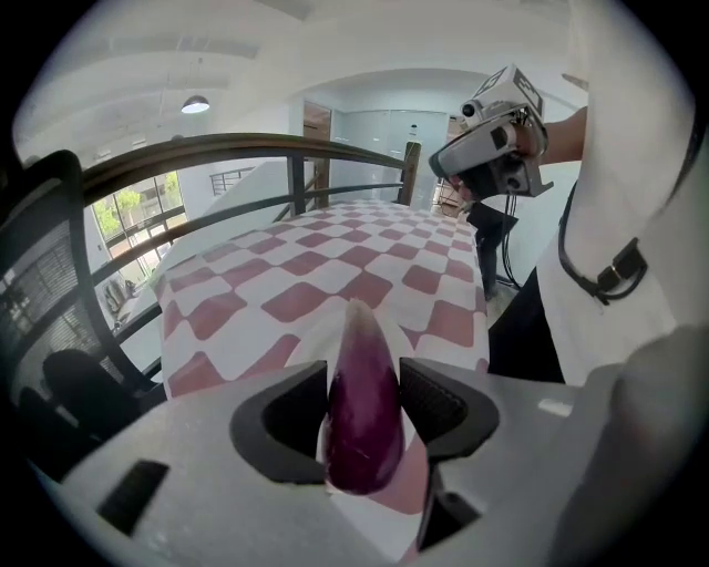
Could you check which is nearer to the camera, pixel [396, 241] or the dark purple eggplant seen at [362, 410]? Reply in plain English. That's the dark purple eggplant seen at [362, 410].
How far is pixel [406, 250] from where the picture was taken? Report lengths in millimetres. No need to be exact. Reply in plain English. Approximately 400mm.
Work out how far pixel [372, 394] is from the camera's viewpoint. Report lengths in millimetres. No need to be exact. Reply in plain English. 78mm, roughly.
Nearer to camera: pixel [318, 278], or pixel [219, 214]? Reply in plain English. Going with pixel [318, 278].
